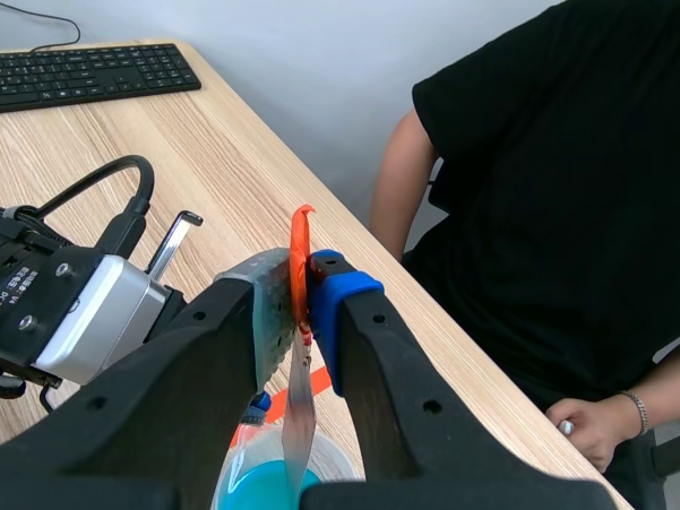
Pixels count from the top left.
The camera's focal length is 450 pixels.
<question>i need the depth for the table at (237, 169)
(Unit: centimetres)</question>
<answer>It's 59.1 centimetres away.</answer>
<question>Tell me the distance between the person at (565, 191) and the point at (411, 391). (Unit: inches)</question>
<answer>Just about 22.1 inches.</answer>
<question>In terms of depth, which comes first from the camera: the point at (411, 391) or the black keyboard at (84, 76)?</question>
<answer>It looks like the point at (411, 391) is nearer.</answer>
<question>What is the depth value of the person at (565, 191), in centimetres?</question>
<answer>About 54.9 centimetres from the camera.</answer>
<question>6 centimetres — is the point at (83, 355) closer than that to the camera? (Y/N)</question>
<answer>N.</answer>
